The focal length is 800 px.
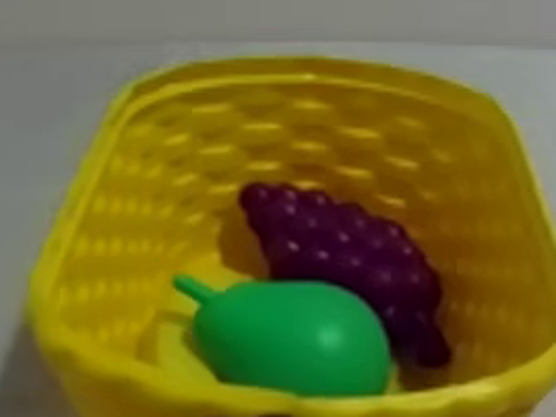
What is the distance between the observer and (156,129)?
395mm

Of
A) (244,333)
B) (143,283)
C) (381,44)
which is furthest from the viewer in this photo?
(381,44)

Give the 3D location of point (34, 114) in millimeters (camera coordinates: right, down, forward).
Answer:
(-188, -74, 599)

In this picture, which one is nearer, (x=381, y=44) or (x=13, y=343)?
(x=13, y=343)

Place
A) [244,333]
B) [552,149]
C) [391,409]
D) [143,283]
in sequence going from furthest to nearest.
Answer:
[552,149]
[143,283]
[244,333]
[391,409]

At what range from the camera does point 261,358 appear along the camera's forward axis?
1.017ft

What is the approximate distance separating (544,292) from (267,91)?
0.192 m

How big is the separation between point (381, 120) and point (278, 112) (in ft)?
0.178

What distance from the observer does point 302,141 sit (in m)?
0.426

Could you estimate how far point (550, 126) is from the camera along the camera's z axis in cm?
57.0

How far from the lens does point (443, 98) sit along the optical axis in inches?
15.48

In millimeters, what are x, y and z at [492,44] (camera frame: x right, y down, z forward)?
(192, -147, 686)

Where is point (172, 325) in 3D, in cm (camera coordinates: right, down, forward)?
(-4.9, 5.4, 36.9)

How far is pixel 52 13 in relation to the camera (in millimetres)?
691

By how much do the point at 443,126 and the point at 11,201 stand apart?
279 mm

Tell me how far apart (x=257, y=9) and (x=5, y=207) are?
299 millimetres

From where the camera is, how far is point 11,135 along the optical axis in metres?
0.576

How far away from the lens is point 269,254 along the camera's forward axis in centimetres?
40.6

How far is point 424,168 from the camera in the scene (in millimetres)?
406

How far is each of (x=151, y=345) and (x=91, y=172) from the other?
8.3 cm

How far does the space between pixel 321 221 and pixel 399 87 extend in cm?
8.0

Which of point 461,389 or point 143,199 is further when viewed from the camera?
point 143,199

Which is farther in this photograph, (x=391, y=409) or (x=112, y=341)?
(x=112, y=341)
